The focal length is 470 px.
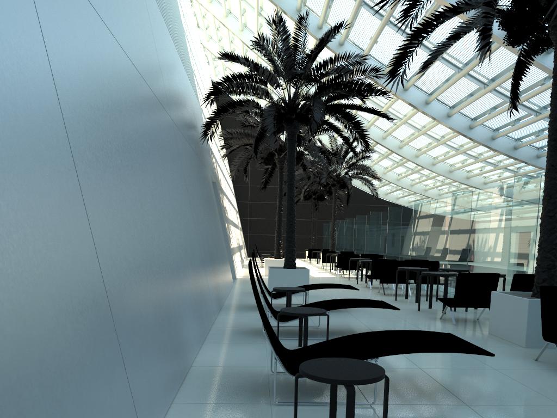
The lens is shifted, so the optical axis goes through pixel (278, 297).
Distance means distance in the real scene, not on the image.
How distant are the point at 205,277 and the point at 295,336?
6.45 feet

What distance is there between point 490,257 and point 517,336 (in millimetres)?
4749

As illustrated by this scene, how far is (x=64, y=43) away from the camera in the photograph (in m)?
2.98

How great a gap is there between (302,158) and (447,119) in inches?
224

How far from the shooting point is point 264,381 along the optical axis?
4493 mm

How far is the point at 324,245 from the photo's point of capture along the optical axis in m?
34.4

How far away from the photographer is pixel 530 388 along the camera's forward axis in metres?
4.46

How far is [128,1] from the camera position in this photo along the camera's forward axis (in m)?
5.67

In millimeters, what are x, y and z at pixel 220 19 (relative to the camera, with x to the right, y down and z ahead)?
(-2795, -13281, 22670)

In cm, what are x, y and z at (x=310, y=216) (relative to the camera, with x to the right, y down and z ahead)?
(245, -624, 3655)

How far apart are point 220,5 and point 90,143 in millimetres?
23426

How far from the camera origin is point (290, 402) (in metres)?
3.86

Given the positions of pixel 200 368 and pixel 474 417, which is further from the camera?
pixel 200 368

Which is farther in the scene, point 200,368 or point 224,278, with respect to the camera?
point 224,278

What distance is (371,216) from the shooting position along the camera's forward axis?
2010 centimetres

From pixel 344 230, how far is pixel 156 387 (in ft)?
85.3

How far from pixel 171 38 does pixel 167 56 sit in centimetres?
173

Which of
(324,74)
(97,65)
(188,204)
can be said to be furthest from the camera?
(324,74)

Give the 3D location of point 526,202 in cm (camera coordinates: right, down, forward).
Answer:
(465, -178, 887)

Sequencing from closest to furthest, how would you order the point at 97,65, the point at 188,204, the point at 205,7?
the point at 97,65 → the point at 188,204 → the point at 205,7

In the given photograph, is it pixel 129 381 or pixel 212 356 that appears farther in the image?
pixel 212 356

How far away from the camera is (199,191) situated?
31.3ft

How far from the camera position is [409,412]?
377 cm
